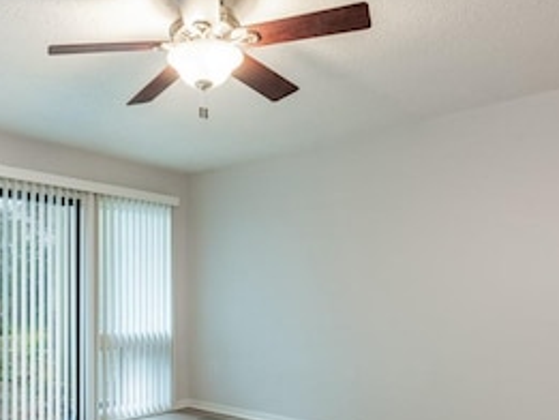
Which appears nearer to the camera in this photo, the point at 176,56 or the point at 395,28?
the point at 176,56

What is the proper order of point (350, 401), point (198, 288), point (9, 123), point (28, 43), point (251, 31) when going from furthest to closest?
point (198, 288) → point (350, 401) → point (9, 123) → point (28, 43) → point (251, 31)

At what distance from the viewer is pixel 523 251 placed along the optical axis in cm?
397

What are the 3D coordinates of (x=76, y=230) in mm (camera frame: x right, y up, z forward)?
(-1816, -174, 4402)

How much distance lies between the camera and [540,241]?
3928 millimetres

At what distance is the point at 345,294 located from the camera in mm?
4552

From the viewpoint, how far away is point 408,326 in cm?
427

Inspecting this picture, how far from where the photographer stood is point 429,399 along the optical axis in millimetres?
4096

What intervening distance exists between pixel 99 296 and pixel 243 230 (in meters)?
1.55

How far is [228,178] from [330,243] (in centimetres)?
132

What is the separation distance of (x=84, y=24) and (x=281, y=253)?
288cm

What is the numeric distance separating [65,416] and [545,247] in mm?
3790

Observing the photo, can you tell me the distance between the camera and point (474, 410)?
3.94m

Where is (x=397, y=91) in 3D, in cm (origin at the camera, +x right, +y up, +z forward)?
(68, 72, 376)

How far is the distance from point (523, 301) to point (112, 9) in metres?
3.17

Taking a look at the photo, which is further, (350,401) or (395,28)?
(350,401)

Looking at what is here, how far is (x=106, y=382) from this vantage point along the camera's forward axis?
4405 mm

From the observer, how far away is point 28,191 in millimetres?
3998

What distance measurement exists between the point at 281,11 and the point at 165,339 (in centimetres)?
353

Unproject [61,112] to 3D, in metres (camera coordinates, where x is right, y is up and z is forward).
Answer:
(-1.55, 0.68, 3.59)

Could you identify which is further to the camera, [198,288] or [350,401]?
[198,288]

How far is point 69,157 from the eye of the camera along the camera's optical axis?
440 centimetres

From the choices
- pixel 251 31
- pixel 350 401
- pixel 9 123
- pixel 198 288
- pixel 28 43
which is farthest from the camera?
pixel 198 288
